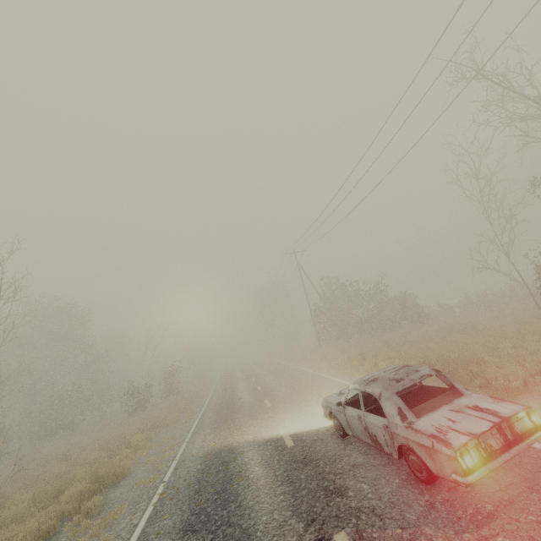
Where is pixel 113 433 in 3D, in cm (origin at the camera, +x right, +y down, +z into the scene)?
(-1016, 1055, 1753)

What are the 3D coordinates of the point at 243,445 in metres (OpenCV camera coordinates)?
(-0.84, 5.36, 8.30)

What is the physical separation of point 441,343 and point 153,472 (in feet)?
47.0

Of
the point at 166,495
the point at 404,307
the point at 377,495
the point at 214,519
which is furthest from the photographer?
the point at 404,307

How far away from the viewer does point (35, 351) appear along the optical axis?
28844mm

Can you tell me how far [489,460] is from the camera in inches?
139

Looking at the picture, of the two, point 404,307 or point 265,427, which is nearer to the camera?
point 265,427

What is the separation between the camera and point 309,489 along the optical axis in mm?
4980

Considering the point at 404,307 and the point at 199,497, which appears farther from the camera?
the point at 404,307

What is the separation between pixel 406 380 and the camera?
5.02m

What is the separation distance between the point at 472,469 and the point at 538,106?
13527mm

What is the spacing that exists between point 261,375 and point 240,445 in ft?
48.3

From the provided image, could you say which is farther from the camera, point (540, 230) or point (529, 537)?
point (540, 230)

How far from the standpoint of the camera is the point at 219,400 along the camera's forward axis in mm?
17734

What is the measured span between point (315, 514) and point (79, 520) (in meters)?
6.88

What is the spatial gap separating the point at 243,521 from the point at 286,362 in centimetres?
2518

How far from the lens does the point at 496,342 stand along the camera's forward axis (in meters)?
10.4

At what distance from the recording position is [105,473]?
9.24m

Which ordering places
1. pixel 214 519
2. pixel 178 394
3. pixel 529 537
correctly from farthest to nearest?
1. pixel 178 394
2. pixel 214 519
3. pixel 529 537

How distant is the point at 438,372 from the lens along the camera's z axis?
510 cm
